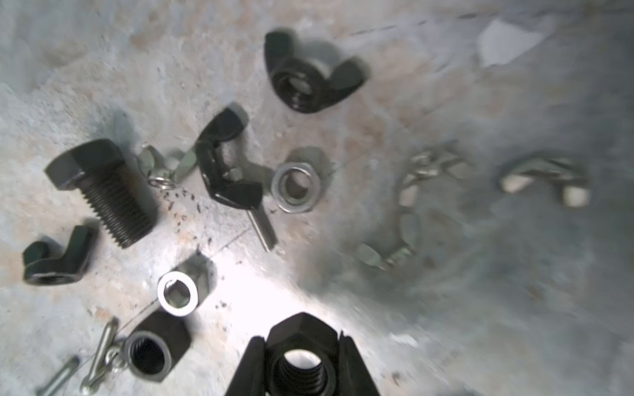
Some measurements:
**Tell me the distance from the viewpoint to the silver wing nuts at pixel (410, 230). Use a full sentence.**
From the viewpoint of this photo, the silver wing nuts at pixel (410, 230) is 11.6cm away.

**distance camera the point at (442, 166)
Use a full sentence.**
Along the camera's viewing axis, the point at (442, 166) is 11.2cm out.

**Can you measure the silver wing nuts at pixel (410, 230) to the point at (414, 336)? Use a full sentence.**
The actual distance between the silver wing nuts at pixel (410, 230) and the point at (414, 336) is close to 4.2cm.

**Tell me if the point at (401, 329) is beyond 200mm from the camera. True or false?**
False

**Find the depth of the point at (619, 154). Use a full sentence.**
From where the picture was taken, the point at (619, 154) is about 10.9cm away.

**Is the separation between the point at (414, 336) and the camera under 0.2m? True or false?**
True

